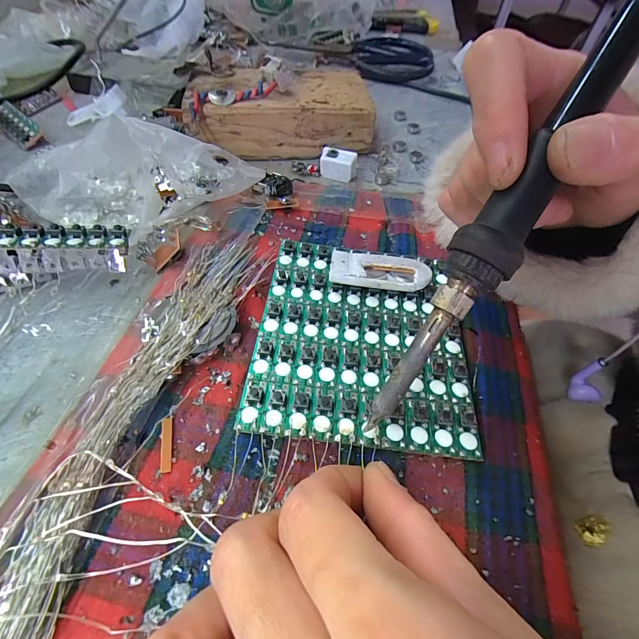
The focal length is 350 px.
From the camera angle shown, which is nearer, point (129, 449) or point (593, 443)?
point (129, 449)

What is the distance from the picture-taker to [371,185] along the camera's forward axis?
275mm

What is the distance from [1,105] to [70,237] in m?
0.225

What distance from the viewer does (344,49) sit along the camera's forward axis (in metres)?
0.430

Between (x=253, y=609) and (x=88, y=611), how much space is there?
0.247 ft

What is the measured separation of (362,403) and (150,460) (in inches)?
3.41

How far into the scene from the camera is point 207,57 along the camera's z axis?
271mm

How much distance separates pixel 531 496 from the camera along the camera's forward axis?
5.42 inches

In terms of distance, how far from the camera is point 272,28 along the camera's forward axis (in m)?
0.434

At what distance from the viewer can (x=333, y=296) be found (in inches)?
7.07

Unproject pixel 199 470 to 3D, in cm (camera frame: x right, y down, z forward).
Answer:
(-4.7, 5.9, 13.8)

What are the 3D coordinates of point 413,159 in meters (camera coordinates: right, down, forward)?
(0.080, -0.136, 0.301)

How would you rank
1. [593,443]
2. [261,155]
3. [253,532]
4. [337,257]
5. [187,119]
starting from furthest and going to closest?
[261,155] → [187,119] → [593,443] → [337,257] → [253,532]

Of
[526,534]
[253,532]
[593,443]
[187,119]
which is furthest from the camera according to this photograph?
[187,119]

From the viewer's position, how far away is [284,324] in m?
0.167

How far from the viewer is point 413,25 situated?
0.529 meters

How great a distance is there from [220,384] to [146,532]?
6.0 cm

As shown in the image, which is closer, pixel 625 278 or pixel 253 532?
pixel 253 532

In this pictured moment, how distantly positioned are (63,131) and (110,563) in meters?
0.334

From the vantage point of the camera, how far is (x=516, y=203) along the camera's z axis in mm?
116

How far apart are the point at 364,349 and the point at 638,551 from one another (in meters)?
0.167

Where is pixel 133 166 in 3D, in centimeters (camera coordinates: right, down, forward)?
(-12.1, -10.0, 23.2)

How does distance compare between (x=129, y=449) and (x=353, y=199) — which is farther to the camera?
(x=353, y=199)
